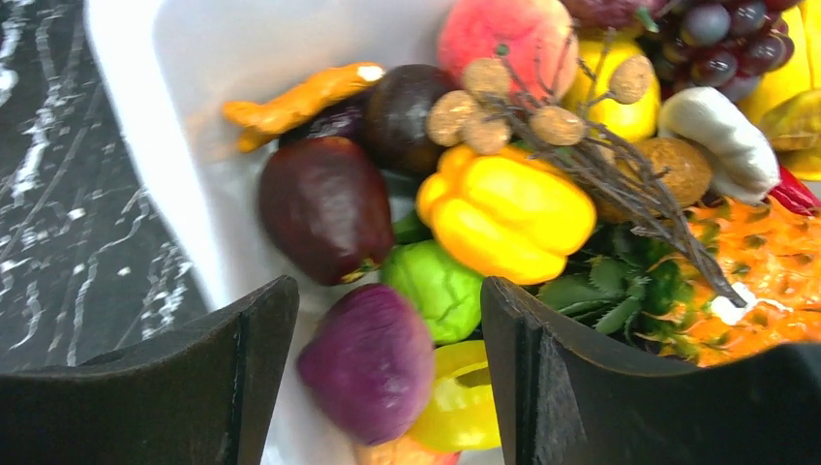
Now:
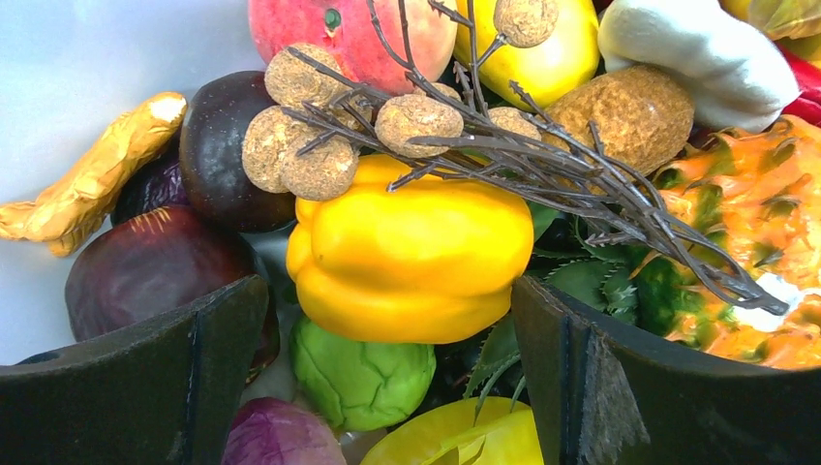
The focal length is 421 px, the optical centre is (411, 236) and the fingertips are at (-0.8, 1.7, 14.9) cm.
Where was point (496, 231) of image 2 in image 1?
[575, 211]
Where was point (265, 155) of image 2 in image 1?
[450, 117]
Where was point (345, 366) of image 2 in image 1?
[430, 286]
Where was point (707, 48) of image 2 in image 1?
[731, 136]
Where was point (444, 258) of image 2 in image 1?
[542, 215]
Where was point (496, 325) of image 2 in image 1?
[549, 282]
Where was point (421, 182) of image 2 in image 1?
[540, 164]
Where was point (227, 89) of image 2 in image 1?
[422, 72]
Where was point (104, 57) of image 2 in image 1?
[332, 27]
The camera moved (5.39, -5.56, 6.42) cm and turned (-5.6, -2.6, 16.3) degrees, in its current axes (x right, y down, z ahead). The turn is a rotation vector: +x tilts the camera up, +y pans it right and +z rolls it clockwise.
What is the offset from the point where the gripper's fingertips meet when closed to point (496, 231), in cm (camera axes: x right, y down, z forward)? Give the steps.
In image 1: (575, 211)
Lens distortion: small
With the camera's turn undone = (575, 211) rotated by (5.6, 2.6, -16.3) degrees = (580, 119)
Shift in y = 119 - 231 = -112 px
Pixels from centre = 119 - 236 = -117 px
Depth = (focal length · move down - pixels from centre · move ahead) / shift = (421 · (-5.56) - (-117) · 6.42) / (-112) = (-2340.76 - (-751.14)) / (-112) = -1589.62 / (-112) = 14.2 cm
Right of the camera = (x - centre x) · depth / focal length = (496 - 411) · 14.2 / 421 = 2.9 cm
Down from the camera = (y - centre y) · depth / focal length = (231 - 236) · 14.2 / 421 = -0.2 cm
Offset = (right, down, depth) - fingertips = (2.9, -0.2, 14.2) - (-0.8, 1.7, 14.9) = (3.7, -1.9, -0.7) cm
Would closing now pinch that exact spot? no
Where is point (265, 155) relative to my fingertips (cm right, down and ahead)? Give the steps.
In image 1: (450, 117)
Lens distortion: small
With the camera's turn undone = (450, 117) rotated by (5.6, 2.6, -16.3) degrees = (428, 62)
Shift in x = 428 - 265 = 163 px
Pixels from centre = 428 - 411 = 17 px
Depth = (focal length · move right - pixels from centre · move ahead) / shift = (421 · 5.39 - 17 · 6.42) / 163 = (2269.19 - 109.14) / 163 = 2160.05 / 163 = 13.3 cm
Right of the camera = (x - centre x) · depth / focal length = (265 - 411) · 13.3 / 421 = -4.6 cm
Down from the camera = (y - centre y) · depth / focal length = (155 - 236) · 13.3 / 421 = -2.6 cm
Offset = (right, down, depth) - fingertips = (-4.6, -2.6, 13.3) - (-0.8, 1.7, 14.9) = (-3.8, -4.3, -1.6) cm
Would closing now pinch that exact spot? no
